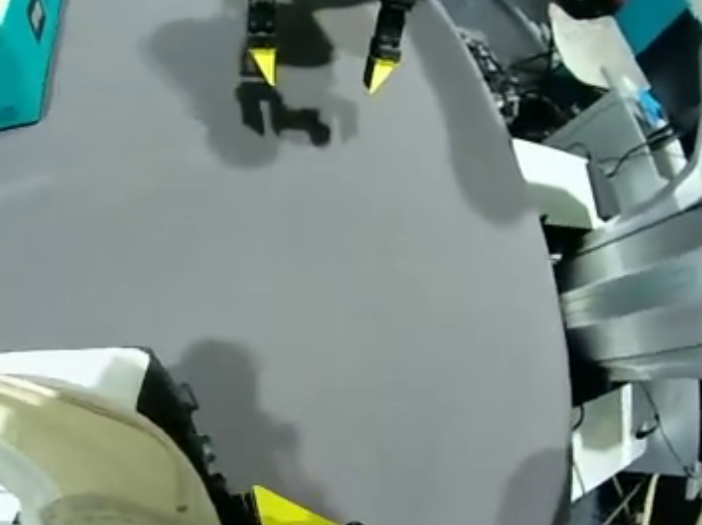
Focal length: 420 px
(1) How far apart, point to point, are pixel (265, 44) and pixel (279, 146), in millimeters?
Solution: I get 133 millimeters.
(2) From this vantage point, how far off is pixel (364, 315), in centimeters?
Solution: About 40.8 centimeters.
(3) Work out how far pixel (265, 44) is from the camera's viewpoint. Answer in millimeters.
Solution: 310 millimeters.
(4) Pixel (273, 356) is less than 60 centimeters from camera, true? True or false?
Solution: true
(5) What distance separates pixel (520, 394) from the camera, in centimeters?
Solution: 46.3 centimeters from the camera.
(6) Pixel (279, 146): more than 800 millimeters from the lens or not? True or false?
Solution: false
